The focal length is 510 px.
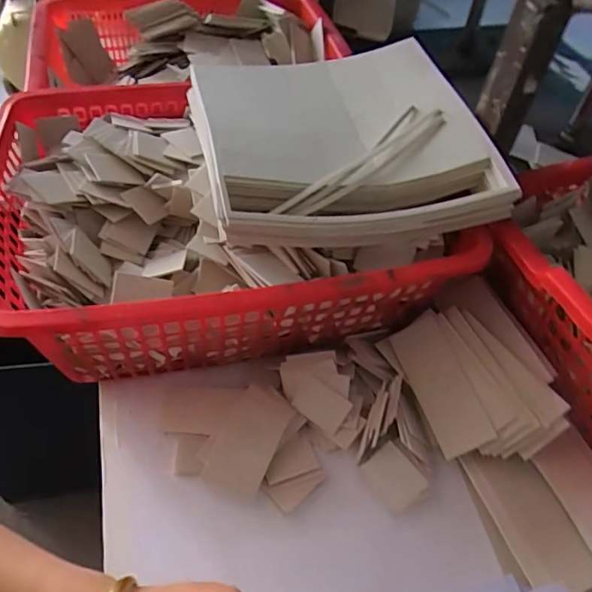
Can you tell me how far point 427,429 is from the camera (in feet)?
1.719

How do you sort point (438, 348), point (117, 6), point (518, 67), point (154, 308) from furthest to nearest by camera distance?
point (117, 6)
point (438, 348)
point (518, 67)
point (154, 308)

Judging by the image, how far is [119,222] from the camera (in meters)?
0.539

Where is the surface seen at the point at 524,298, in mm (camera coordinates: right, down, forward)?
(236, 3, 525)

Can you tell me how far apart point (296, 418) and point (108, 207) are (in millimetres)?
294

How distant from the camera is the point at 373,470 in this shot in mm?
498

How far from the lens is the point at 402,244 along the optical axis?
0.504 meters

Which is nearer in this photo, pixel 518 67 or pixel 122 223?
pixel 518 67

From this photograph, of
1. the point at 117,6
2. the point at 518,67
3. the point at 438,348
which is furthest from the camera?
the point at 117,6

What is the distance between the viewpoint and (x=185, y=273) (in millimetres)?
506

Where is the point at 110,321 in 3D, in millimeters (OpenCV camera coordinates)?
(-146, 20, 400)

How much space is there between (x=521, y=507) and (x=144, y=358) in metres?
0.381

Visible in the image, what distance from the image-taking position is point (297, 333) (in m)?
0.531

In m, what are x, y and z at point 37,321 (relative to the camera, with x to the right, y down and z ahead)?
(-0.199, 0.020, 0.390)

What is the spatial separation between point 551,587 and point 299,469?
225 millimetres

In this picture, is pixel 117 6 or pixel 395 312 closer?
pixel 395 312

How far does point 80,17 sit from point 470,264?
780 mm

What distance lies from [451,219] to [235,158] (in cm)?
21.2

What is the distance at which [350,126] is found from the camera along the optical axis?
0.529 m

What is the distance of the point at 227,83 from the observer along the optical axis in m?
0.588

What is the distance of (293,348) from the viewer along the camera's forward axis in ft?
1.835

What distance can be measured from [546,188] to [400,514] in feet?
1.300

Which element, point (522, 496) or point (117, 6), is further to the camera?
point (117, 6)
